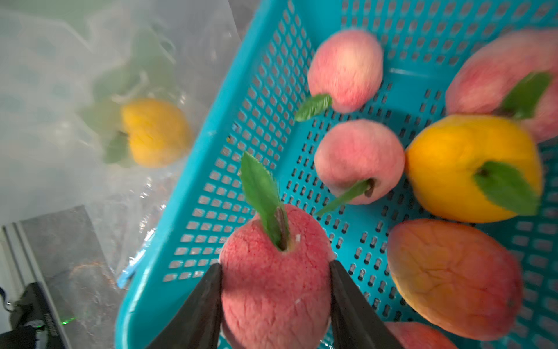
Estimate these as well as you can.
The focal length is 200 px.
Q: hey, quick one: which side does the orange-red peach @ (456, 273) need to scoot toward to be centred horizontally in the picture?
A: left
Q: Tell me if the pink peach @ (359, 153) is up or down from the red peach @ (345, 71) in this photo.
A: down
Q: To reach the pink peach @ (359, 153), does the orange-red peach @ (456, 273) need to go left or right, judging by the image?
A: left
